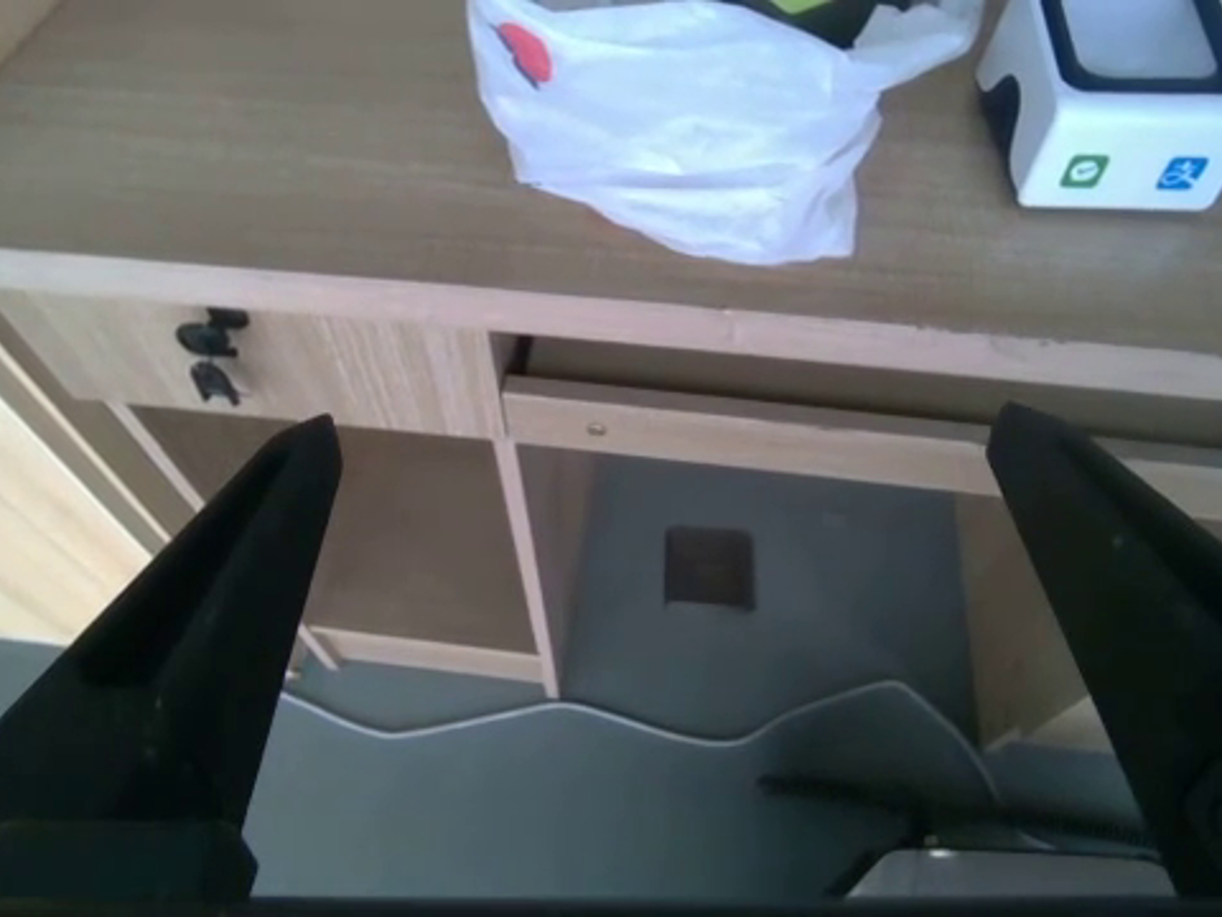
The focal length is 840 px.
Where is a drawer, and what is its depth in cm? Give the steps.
Position in the image: (398, 378)
Endpoints: (27, 342), (498, 386)
Apparent span = √((498 − 27)² + (386 − 342)²) = 473 px
Physical span ≈ 29.6 cm
Depth = focal length × physical span / apparent span = 840 × 29.6 / 473 = 52.6 cm
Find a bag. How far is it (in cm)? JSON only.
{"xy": [681, 113], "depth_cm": 33.1}
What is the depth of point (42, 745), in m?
0.07
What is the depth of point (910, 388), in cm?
46.7
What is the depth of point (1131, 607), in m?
0.10
